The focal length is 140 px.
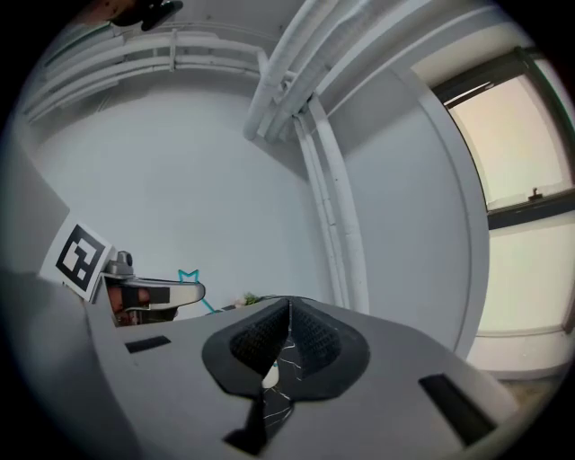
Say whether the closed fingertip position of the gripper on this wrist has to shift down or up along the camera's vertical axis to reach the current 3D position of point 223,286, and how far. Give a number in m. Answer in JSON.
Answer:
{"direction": "down", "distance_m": 0.317}

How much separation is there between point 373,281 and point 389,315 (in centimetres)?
29.1

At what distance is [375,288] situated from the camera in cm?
85.0

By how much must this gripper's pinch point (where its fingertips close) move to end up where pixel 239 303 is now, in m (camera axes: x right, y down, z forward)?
(-0.301, 0.385, 0.642)

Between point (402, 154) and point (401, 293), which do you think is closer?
point (402, 154)

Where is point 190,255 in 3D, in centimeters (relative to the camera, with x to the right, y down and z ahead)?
(-64.4, 15.6, 76.7)

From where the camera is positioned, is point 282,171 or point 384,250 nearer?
point 384,250

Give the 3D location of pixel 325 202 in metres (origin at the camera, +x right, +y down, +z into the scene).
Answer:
(0.234, -0.189, 0.855)

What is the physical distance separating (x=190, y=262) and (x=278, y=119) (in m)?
1.273

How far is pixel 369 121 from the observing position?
0.666 metres

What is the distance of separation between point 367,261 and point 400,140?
812 mm

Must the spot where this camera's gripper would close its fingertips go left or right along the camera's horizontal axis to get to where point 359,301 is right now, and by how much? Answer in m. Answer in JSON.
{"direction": "right", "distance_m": 0.431}

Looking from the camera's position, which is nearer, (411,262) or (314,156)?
(411,262)

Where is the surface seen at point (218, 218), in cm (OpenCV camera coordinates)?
(-49.6, -9.1, 88.5)

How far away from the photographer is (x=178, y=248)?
73.4 centimetres

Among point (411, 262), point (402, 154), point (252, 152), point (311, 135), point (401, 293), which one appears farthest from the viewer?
point (252, 152)

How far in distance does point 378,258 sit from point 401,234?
22.3 centimetres

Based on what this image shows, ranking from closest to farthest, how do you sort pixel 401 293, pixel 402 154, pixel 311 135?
pixel 402 154 < pixel 401 293 < pixel 311 135

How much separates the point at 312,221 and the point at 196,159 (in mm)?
1113

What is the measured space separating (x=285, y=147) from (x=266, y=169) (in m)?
0.370

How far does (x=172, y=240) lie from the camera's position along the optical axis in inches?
28.45

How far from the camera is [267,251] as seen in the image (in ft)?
3.350

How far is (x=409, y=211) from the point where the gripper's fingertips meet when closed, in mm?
862

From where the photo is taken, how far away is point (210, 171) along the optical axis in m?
0.893

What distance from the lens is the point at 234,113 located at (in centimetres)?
103.3

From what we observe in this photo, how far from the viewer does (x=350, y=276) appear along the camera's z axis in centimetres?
75.0

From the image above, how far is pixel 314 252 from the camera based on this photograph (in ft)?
4.017
